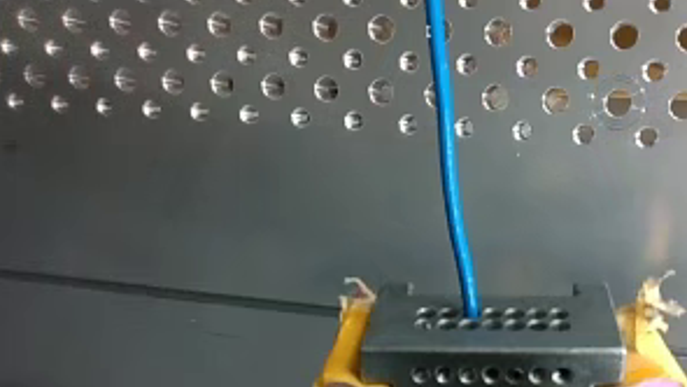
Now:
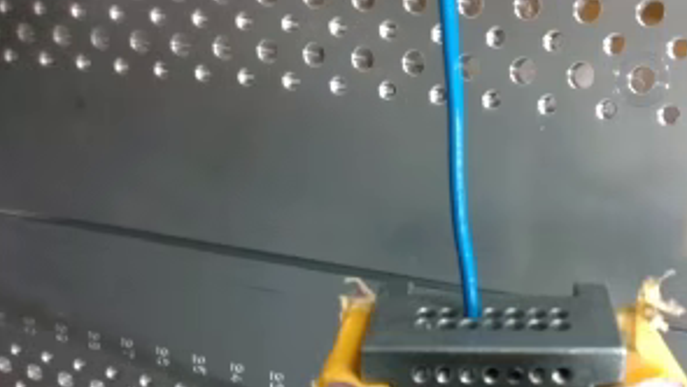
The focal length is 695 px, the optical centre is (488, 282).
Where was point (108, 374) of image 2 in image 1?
out of view
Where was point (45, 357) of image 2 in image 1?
out of view
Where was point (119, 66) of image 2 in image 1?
[57, 104]
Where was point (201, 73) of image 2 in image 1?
[149, 109]
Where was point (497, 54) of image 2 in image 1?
[468, 81]
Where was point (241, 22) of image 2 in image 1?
[192, 54]
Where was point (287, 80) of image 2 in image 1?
[245, 114]
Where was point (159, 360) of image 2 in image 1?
out of view
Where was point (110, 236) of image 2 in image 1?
[49, 287]
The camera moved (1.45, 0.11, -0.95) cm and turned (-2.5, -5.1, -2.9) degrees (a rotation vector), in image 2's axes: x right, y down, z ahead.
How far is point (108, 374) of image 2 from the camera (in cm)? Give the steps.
In image 1: out of view, so can't triangulate
Estimated depth ≈ 33.4 cm
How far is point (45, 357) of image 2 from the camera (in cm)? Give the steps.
In image 1: out of view, so can't triangulate
Estimated depth ≈ 34.6 cm
